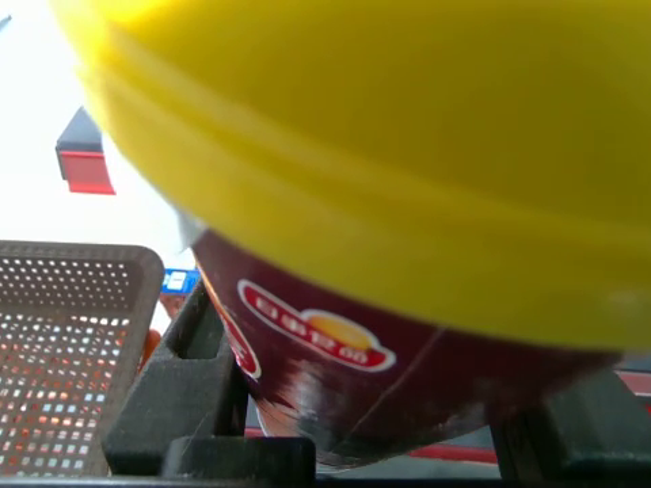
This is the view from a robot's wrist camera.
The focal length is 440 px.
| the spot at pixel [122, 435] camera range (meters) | 0.066 |
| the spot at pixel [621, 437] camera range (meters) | 0.066 |
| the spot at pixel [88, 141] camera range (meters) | 0.398 |
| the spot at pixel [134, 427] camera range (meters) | 0.068 |
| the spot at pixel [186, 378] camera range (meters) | 0.076 |
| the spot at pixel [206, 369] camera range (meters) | 0.078 |
